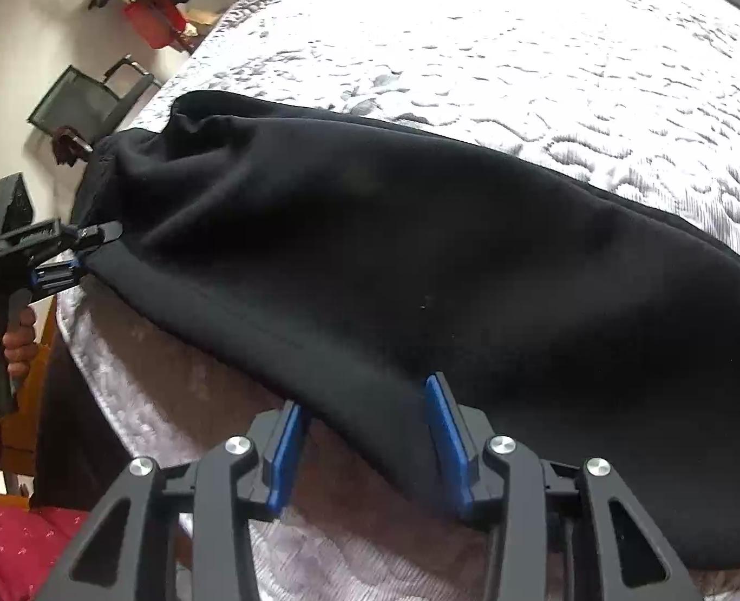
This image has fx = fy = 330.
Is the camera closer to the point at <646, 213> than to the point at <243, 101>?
yep
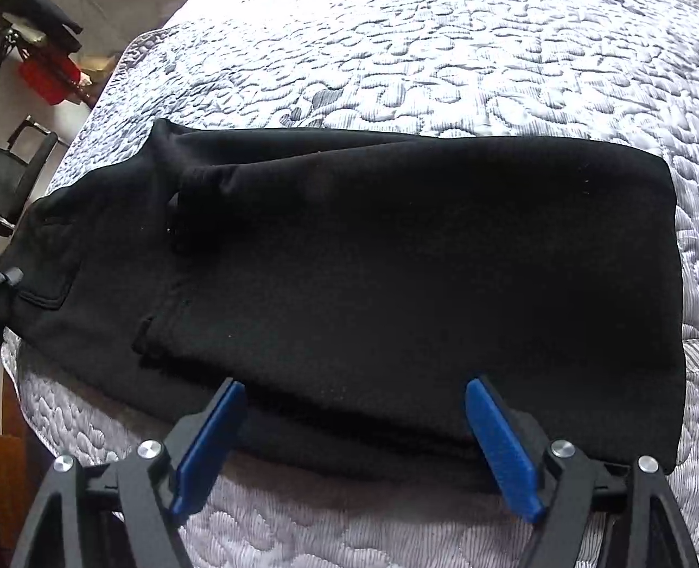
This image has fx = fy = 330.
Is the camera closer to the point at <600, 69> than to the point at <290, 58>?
yep
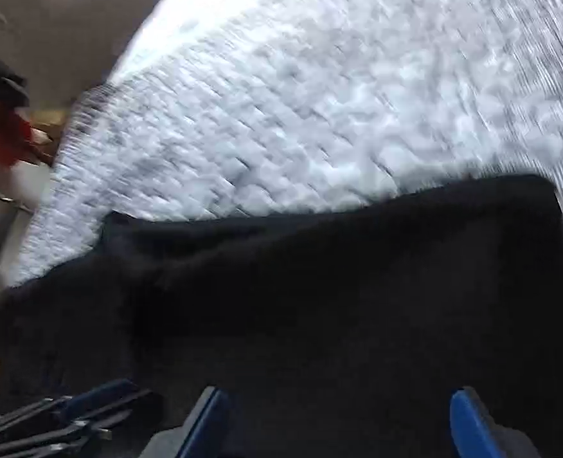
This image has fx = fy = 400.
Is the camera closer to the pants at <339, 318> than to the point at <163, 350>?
yep
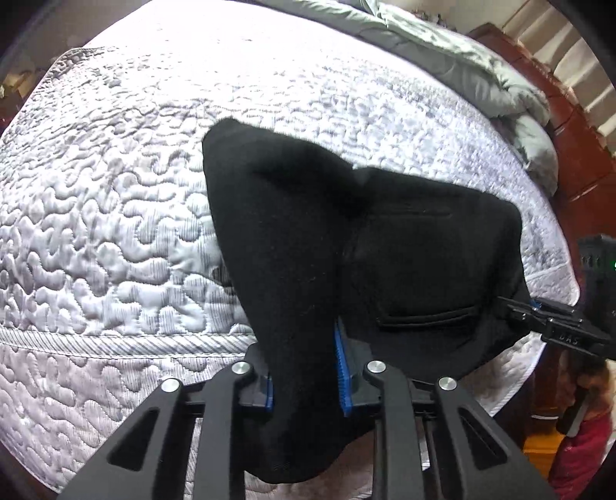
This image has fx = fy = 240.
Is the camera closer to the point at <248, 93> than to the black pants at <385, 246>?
nope
